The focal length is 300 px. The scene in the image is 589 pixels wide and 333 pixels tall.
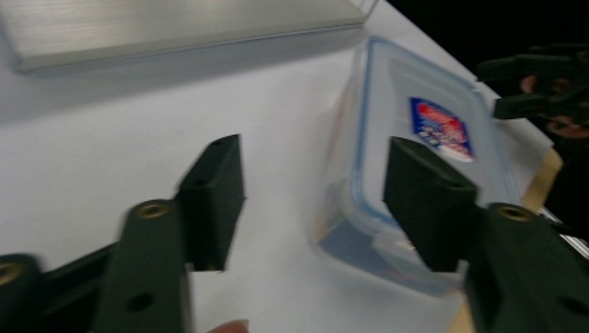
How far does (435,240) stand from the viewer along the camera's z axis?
0.082 m

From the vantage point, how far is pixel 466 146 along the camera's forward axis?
210 millimetres

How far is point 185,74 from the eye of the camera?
254 mm

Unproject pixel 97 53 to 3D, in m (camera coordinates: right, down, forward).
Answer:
(-0.146, -0.084, 0.222)

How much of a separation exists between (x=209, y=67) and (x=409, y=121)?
0.580 feet

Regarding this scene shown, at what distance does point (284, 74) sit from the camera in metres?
0.302

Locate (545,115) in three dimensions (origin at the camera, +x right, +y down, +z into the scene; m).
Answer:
(0.250, -0.051, 0.298)

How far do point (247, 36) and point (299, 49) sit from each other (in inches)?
2.43

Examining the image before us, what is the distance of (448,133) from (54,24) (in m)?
0.296

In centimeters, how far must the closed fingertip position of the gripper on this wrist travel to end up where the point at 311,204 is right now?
11.4

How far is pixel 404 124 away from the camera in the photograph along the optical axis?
201 mm

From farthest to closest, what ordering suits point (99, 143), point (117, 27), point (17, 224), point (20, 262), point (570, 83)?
point (570, 83) > point (117, 27) > point (99, 143) > point (17, 224) > point (20, 262)

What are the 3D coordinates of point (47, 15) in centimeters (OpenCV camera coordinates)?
(-18.2, -11.2, 22.1)

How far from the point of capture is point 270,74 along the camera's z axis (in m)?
0.295

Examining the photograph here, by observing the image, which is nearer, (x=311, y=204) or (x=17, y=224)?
(x=17, y=224)

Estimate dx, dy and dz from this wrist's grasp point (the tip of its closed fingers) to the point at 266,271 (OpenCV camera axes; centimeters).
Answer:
(-2.7, 6.1, 6.9)

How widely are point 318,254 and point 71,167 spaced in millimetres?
159

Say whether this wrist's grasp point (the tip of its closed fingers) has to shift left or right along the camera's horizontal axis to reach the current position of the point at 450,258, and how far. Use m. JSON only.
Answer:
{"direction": "right", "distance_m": 0.033}

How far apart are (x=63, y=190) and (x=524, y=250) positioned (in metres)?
0.204

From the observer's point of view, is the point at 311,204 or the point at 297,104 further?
the point at 297,104

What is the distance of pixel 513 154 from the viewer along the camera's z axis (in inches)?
15.10

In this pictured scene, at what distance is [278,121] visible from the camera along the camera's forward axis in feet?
0.857

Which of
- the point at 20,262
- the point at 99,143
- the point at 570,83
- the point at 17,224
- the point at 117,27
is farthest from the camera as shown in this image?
the point at 570,83

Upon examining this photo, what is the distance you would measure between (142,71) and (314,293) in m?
0.209

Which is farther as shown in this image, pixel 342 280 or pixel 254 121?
pixel 254 121

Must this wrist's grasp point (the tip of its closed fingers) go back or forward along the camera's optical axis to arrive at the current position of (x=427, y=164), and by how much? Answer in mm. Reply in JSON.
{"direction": "back", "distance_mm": 25}

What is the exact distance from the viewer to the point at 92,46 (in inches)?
8.64
